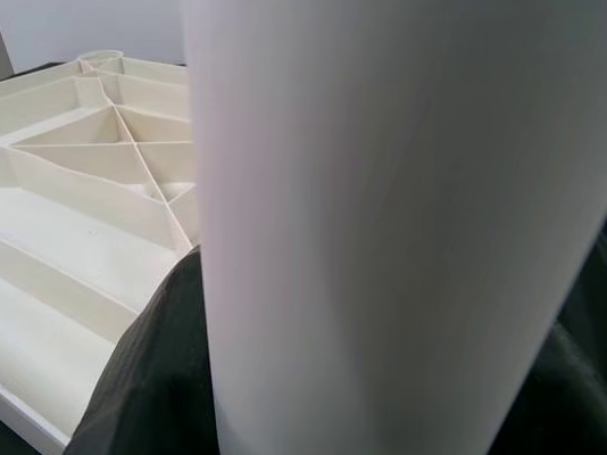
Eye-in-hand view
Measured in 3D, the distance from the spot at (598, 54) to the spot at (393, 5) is 2cm.
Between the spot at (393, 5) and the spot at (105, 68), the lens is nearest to the spot at (393, 5).
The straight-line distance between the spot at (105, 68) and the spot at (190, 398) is 46cm.
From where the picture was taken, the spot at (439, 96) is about 4cm away.
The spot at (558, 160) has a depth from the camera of 5cm.
